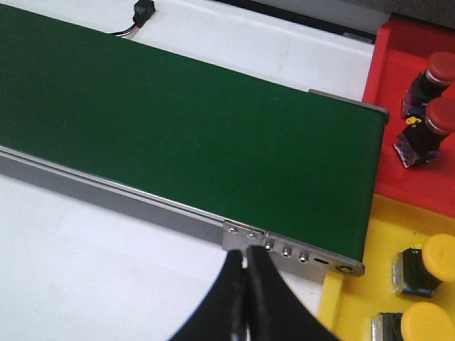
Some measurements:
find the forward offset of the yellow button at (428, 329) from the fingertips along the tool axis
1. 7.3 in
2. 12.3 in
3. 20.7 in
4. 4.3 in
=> 4.
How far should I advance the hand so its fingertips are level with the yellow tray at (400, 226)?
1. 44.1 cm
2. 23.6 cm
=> 2.
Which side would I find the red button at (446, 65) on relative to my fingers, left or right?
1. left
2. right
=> 2.
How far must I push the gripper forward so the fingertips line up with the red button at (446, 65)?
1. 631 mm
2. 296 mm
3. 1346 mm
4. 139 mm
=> 2.
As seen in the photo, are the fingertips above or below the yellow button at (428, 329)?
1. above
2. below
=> 1.
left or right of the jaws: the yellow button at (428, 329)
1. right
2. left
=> 1.
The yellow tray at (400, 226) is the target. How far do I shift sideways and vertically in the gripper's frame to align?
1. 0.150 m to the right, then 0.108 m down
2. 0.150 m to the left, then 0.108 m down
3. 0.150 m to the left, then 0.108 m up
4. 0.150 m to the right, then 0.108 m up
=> 1.
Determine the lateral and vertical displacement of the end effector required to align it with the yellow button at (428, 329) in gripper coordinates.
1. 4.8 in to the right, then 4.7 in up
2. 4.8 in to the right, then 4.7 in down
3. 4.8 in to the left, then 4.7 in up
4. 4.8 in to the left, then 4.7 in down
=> 2.
